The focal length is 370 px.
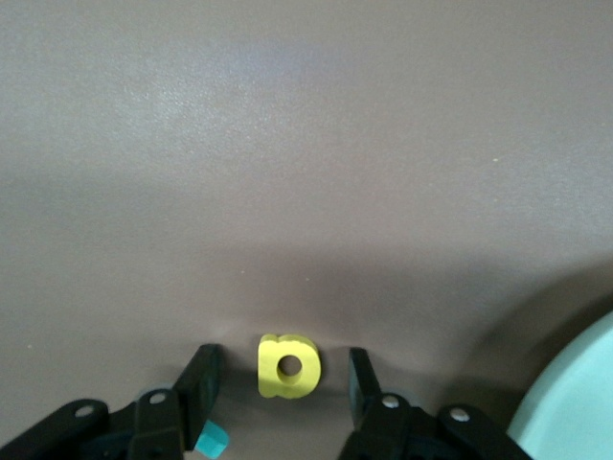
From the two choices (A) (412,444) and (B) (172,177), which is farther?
(B) (172,177)

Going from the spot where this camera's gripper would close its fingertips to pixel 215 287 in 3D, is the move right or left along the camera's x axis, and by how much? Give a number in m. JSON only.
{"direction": "left", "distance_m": 0.027}

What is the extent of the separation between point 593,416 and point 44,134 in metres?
0.246

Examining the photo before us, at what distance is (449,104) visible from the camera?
144mm

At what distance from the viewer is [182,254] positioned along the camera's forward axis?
15.1cm

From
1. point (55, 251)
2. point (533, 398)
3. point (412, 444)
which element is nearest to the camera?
point (412, 444)

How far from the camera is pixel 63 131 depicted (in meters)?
0.148

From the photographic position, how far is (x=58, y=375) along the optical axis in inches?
6.16

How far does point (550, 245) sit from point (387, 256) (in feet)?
0.215

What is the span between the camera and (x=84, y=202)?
0.150 m

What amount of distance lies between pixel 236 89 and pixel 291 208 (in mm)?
51

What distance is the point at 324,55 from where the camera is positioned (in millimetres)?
143

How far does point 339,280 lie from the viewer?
5.93 inches

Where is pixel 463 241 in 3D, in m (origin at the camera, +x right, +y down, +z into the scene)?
(0.062, 0.004, 0.148)

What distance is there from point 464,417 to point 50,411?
0.166 meters

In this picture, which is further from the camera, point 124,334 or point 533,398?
point 124,334

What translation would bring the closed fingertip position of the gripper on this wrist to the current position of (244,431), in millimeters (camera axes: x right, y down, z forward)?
(-17, 26, -7)

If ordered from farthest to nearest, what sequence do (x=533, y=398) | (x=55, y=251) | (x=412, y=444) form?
1. (x=55, y=251)
2. (x=533, y=398)
3. (x=412, y=444)

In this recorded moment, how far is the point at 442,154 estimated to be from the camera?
0.146 meters

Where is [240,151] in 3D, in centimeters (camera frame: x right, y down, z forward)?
(-2.7, -3.2, 14.7)

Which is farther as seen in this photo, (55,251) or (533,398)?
(55,251)

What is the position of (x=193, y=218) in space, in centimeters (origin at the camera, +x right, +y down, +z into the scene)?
(-4.6, -0.5, 15.0)

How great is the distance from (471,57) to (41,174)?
177mm

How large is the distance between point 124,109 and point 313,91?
0.248 feet

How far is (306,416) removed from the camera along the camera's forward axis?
0.156 meters

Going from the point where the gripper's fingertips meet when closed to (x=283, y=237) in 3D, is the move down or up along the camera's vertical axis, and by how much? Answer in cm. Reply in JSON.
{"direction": "up", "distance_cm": 5.7}

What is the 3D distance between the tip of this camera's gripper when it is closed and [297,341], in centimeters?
2.3
